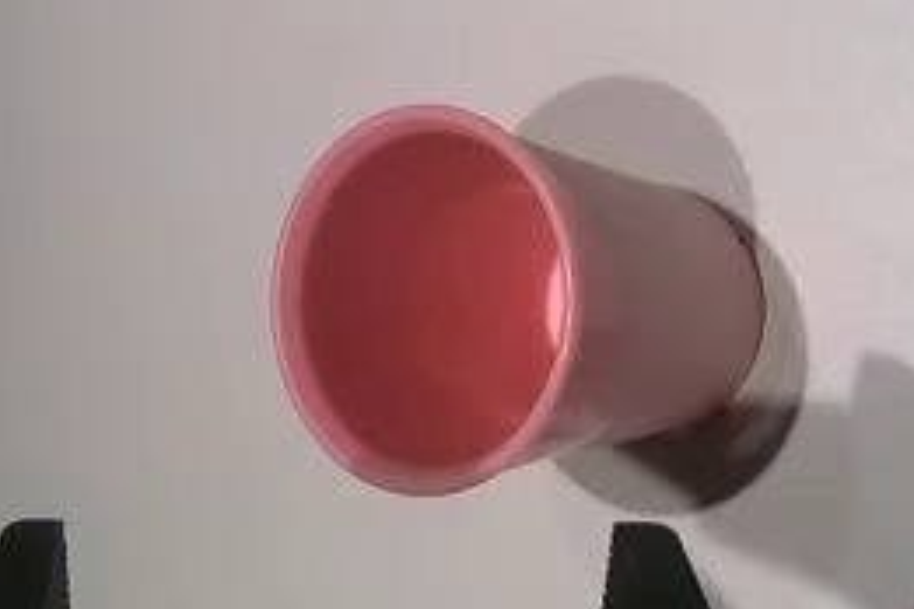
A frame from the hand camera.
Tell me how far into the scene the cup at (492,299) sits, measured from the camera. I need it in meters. 0.295
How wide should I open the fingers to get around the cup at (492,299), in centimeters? 5.9
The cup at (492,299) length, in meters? 0.095
